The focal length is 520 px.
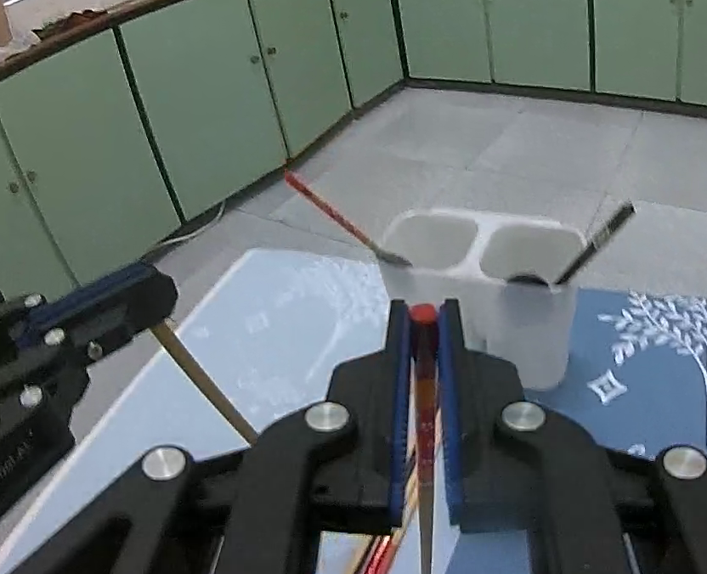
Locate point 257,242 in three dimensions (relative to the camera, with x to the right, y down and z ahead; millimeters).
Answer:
(-306, -135, 1631)

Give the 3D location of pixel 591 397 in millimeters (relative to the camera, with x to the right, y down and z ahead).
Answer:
(187, 96, 384)

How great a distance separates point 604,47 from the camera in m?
1.710

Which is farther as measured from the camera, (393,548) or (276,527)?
(393,548)

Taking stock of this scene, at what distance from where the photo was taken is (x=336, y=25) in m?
1.923

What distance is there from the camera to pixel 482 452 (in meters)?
0.079

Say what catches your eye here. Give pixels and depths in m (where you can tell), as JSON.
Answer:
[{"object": "red chopstick", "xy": [422, 440]}, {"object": "blue tree-print mat", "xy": [675, 363], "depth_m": 0.379}, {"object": "white two-cup utensil holder", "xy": [480, 253], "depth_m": 0.366}]

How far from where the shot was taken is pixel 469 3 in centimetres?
194.7

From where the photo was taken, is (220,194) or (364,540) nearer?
(364,540)

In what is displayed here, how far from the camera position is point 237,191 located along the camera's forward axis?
1.807m

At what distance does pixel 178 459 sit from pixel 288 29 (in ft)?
6.313

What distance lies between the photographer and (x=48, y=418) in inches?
4.49

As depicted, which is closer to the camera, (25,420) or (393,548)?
(25,420)

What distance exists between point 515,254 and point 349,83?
6.277ft

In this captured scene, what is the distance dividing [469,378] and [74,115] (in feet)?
4.963

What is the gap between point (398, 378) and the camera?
0.322 ft

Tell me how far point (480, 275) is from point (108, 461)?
37.6cm

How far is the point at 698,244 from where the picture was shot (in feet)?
3.812
